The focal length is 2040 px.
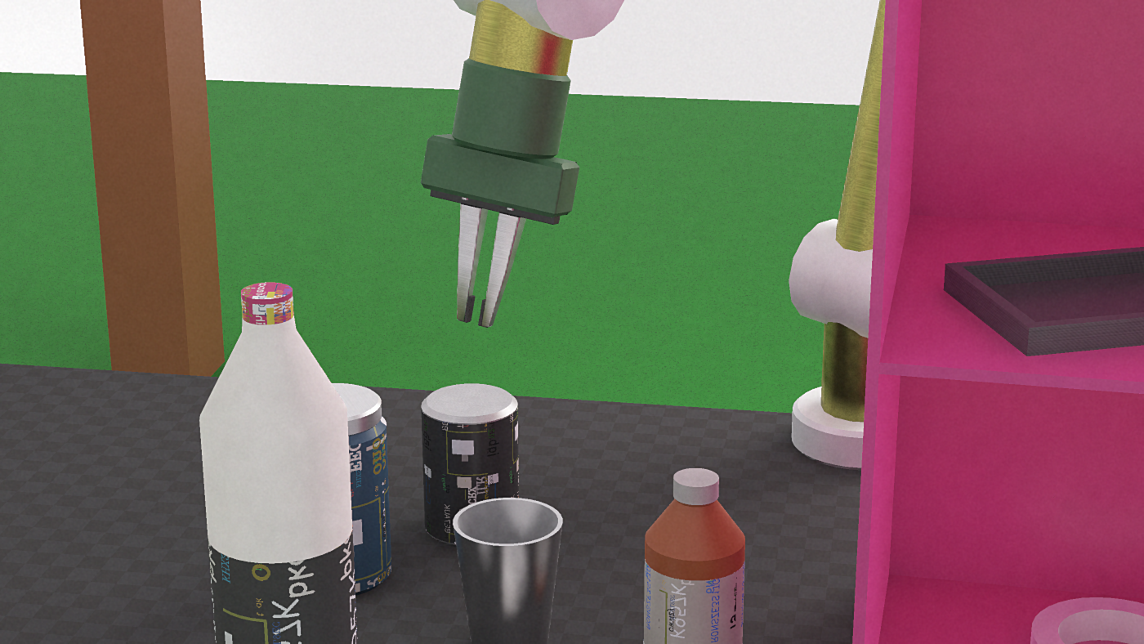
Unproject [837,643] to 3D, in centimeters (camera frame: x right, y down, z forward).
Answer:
(18.7, 22.6, 143.3)

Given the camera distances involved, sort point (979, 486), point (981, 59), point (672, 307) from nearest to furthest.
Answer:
point (981, 59) < point (979, 486) < point (672, 307)

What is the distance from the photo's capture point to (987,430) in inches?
57.51

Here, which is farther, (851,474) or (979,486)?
(851,474)

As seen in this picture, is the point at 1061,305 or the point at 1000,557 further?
the point at 1000,557

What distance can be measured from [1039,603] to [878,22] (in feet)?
1.61

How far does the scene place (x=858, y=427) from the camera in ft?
5.59

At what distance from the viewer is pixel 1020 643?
1418mm

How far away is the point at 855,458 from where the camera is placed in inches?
66.93

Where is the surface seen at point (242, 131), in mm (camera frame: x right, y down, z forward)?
(-905, -521, 5604)

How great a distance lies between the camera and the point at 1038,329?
1.16 m

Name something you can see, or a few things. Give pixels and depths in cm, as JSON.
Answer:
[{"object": "cup", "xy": [509, 571], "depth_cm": 136.9}, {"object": "bottle", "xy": [278, 487], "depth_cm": 119.5}]

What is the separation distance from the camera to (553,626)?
145.7cm

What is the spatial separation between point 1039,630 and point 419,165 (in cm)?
401.2

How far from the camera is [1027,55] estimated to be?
1364mm

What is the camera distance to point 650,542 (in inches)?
53.21

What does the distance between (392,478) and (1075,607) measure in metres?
0.57

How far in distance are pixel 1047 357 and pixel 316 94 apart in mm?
4991
